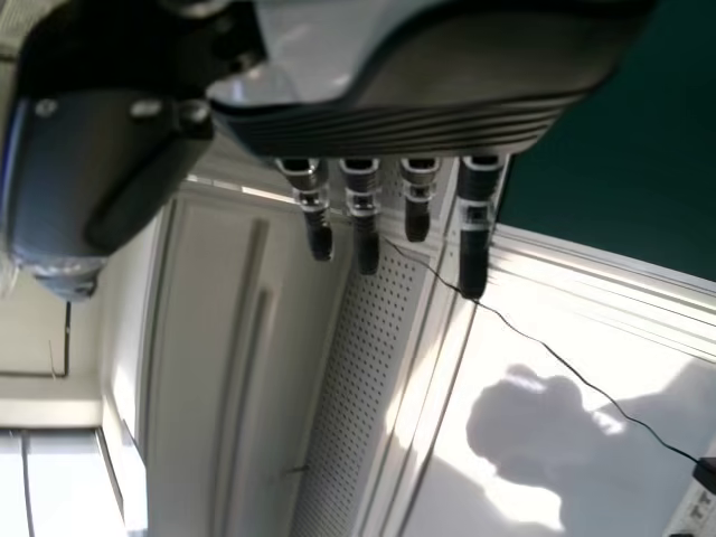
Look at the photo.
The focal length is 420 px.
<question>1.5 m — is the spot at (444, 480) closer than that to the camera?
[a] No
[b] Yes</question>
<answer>b</answer>
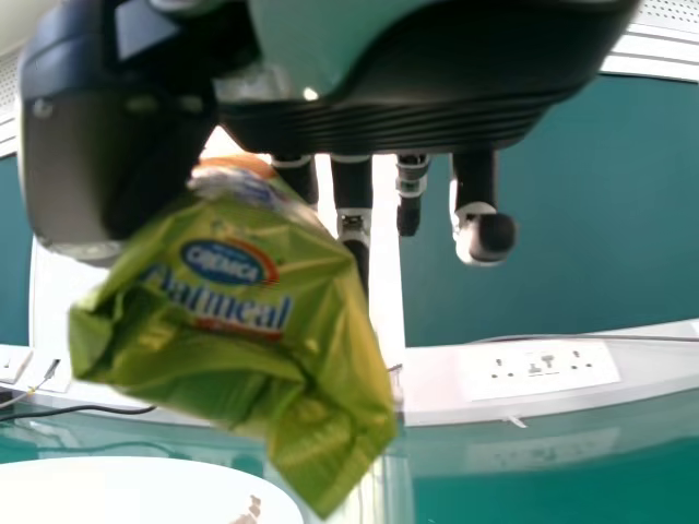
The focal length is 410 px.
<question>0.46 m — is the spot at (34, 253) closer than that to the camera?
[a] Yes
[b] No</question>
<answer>b</answer>
